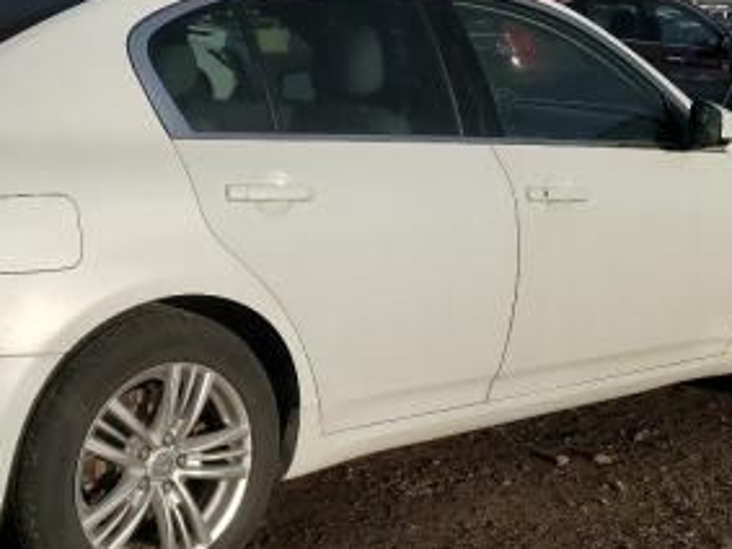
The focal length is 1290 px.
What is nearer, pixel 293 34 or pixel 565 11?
pixel 293 34

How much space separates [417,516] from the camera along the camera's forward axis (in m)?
3.77

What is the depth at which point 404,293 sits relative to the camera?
337cm

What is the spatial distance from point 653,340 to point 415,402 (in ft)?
3.34

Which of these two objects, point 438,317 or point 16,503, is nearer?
point 16,503

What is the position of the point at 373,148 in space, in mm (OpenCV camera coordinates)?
(17, -325, 3370)

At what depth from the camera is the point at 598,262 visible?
12.7 ft

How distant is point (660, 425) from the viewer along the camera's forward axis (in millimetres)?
4713

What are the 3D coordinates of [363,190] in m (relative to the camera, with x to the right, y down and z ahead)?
(-0.01, -0.21, 3.29)

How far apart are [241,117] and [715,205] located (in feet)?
5.92

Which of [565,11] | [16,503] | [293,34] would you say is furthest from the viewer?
[565,11]

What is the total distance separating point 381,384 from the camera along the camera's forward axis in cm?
340

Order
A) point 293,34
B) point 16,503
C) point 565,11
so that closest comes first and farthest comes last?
1. point 16,503
2. point 293,34
3. point 565,11

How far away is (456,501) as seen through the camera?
3.90 metres

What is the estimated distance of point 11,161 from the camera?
272cm

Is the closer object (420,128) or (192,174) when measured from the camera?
(192,174)

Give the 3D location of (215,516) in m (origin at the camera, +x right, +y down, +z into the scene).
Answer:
(-0.37, 0.60, 3.15)

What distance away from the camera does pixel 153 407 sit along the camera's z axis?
3011 millimetres

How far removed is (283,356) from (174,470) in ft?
1.30

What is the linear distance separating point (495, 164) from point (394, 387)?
69cm

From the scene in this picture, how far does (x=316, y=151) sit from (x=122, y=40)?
0.56 meters

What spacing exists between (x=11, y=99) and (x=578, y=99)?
1.94m

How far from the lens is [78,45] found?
9.74 ft
